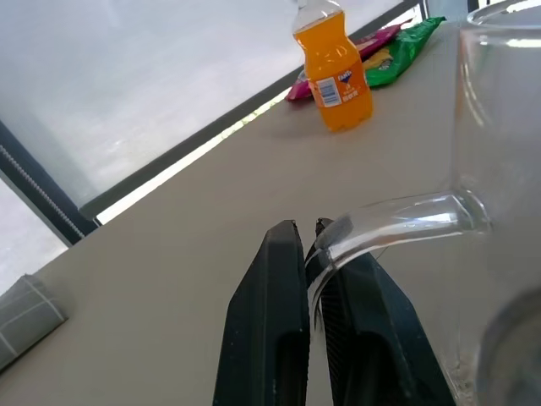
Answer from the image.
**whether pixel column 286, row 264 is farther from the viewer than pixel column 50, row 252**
No.

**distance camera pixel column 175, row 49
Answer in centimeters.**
68.3

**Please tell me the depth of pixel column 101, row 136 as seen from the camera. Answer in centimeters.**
63.7

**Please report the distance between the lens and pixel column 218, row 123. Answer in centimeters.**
77.3

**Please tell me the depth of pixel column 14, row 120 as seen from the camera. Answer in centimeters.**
55.8

